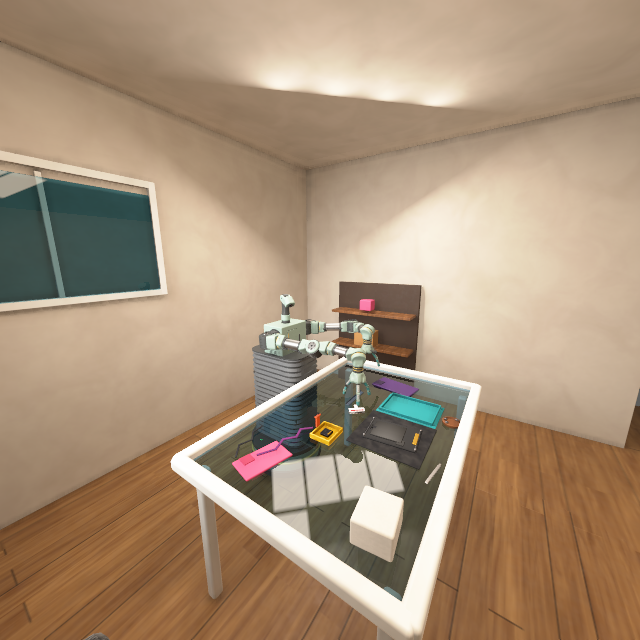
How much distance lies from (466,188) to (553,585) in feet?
9.444

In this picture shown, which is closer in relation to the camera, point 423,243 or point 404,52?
point 404,52

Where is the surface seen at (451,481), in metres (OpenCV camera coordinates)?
(0.487, 0.598, 1.034)

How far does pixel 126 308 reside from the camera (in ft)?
6.854

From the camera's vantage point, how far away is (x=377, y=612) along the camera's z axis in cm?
65.7

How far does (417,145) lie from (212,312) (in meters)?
2.649

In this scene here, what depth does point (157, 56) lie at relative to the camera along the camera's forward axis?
1.575 m

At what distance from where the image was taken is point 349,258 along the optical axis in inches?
137.11

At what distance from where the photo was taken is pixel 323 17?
1.324m

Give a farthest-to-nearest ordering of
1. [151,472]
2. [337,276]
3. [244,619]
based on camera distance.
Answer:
1. [337,276]
2. [151,472]
3. [244,619]

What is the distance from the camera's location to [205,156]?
2.462 metres

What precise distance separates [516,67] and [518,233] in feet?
4.137

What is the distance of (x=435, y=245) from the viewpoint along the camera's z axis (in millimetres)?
2903

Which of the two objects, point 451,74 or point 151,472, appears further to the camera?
point 151,472

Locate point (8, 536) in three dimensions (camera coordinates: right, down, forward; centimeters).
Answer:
(-182.4, 126.8, 163.5)

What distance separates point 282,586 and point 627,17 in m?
3.216

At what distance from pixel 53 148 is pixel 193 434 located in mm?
2313

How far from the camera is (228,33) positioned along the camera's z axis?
1.416 metres

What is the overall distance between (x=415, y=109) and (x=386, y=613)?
110.45 inches

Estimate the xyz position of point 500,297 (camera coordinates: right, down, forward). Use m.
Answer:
(1.723, -0.215, 2.665)

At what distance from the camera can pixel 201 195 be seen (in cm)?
247.3

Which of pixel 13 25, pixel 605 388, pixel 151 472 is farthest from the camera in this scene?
pixel 605 388

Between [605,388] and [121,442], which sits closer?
[121,442]
